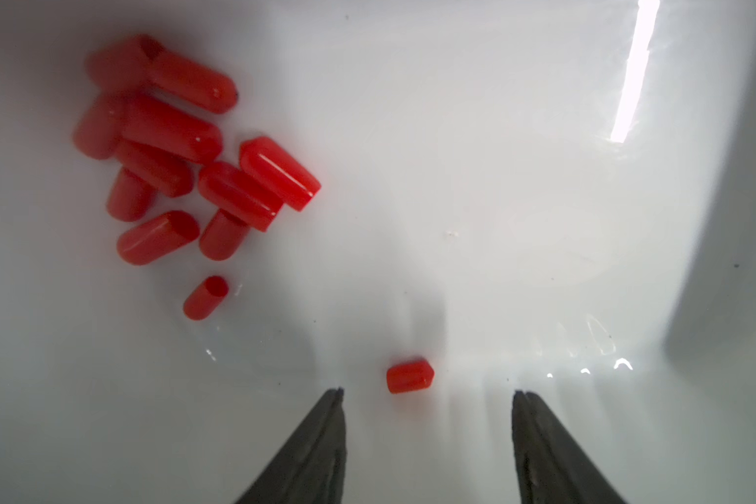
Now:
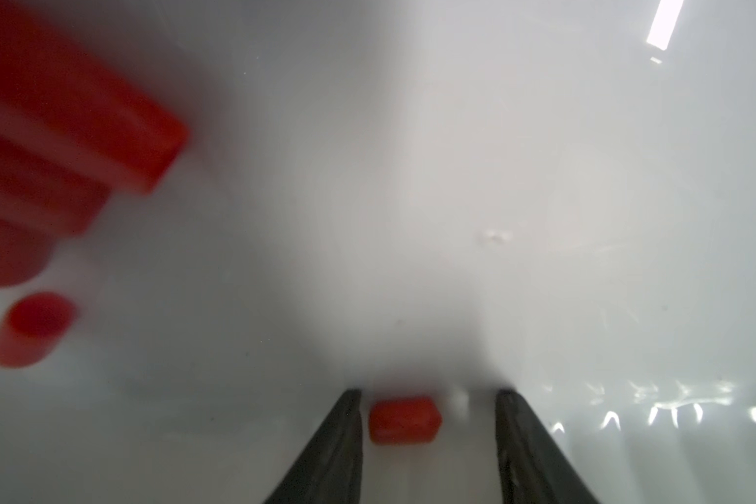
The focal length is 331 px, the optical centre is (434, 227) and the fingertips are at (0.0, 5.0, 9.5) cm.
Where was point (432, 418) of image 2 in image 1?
[428, 371]
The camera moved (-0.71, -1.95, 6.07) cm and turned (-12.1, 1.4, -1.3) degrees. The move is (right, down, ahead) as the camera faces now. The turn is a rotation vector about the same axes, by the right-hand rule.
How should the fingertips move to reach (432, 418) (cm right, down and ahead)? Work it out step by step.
Match in image 1: (428, 371)
Lens distortion: small
With the camera's turn undone = (428, 371) rotated by (12.1, -1.4, 1.3) degrees = (418, 294)
Disparity in y = 294 - 418 = -124 px
Pixels from centre = 294 - 227 = 67 px
Depth = (focal length * move down - pixels from centre * move ahead) / disparity = (331 * (-1.95) - 67 * 6.07) / (-124) = (-645.45 - 406.69) / (-124) = -1052.14 / (-124) = 8.5 cm
Right of the camera: about 0.0 cm
Down from the camera: about 4.6 cm
From the fingertips = (right, down, depth) - fingertips = (0.0, 4.6, 8.5) - (0.0, 5.0, 9.5) = (0.0, -0.4, -1.0) cm
Would the fingertips close on that exact spot? yes
